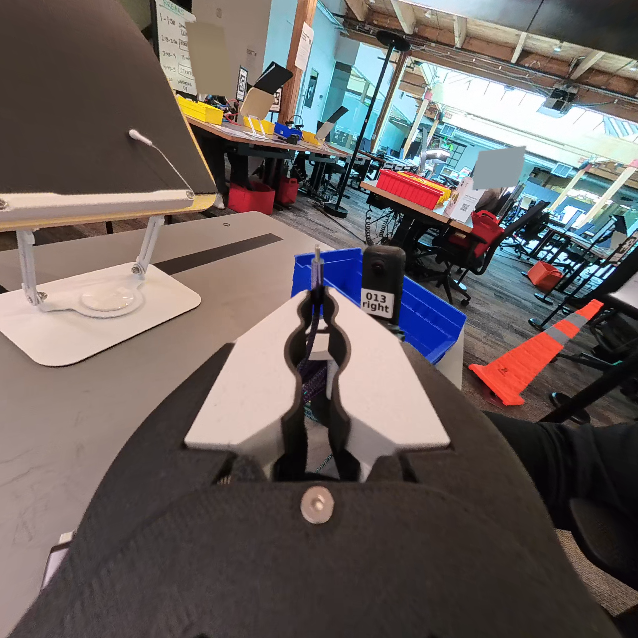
Need depth of the spot at pixel [260, 369] from the camera. I need it in centimeters. Round it. Tell me briefly.
8 centimeters, roughly.
Measure the straight-line distance from the blue bin at [424, 321] to the spot at pixel [299, 210]. I need it in centimeters. Round it. Tell me briefly.
I'd say 340 centimeters.
What's farther from the viewpoint: the spot at pixel [259, 413] or the blue bin at [424, 321]? Tell me briefly.
That's the blue bin at [424, 321].
how far away is the spot at pixel [63, 32] from the camera in this shot
I need it in centimeters. Round it. Tell me briefly.
31 centimeters from the camera.
